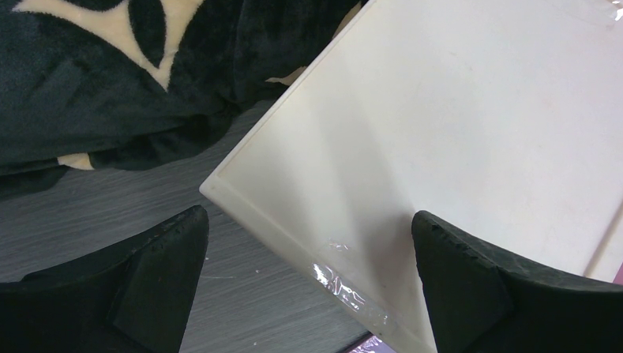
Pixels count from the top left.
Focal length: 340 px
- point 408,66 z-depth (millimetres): 167
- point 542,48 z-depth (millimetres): 177
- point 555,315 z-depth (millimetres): 60
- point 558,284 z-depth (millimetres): 67
